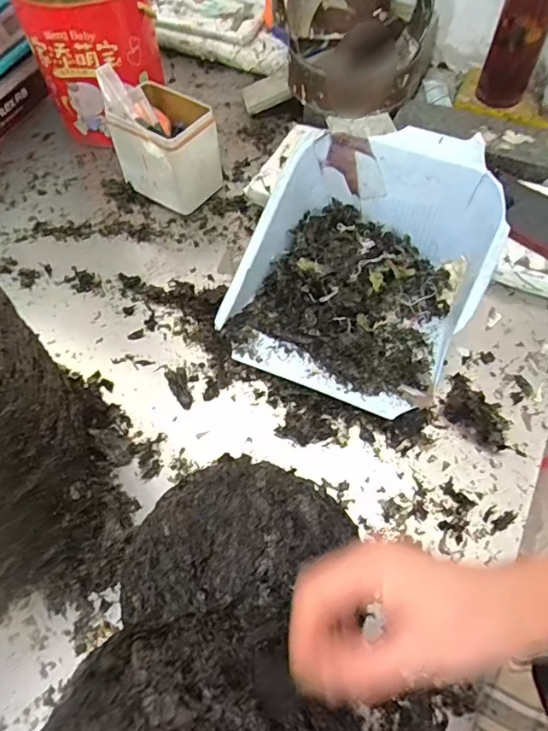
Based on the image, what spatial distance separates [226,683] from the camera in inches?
10.42

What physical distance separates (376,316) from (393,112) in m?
0.326

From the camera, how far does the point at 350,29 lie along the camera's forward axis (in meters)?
0.635

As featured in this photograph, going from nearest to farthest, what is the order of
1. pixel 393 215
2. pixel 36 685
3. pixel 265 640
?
pixel 265 640 < pixel 36 685 < pixel 393 215

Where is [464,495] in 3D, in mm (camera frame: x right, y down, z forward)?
(175, 119, 458)

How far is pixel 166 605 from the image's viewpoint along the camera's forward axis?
15.90 inches

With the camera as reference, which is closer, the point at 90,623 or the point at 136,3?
the point at 90,623

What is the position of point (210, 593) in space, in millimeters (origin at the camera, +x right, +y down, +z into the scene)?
(-52, 188, 412)

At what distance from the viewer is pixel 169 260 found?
0.617 meters

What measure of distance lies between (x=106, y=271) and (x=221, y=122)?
0.318 m

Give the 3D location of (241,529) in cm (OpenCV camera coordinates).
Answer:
(-2.9, 14.3, 43.9)

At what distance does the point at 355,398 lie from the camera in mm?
492

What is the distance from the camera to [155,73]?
69.7 centimetres

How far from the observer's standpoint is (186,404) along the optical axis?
0.517m

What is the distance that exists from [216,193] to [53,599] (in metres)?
0.509

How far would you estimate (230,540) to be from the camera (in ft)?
1.424

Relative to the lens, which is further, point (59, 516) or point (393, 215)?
point (393, 215)

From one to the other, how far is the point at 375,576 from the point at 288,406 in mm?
267

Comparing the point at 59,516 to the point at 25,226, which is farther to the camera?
the point at 25,226

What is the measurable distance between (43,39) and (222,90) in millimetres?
270

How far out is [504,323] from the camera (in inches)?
21.99

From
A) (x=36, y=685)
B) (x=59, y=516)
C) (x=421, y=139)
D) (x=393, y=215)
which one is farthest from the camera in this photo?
(x=393, y=215)

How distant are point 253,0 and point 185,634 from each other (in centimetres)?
91.8
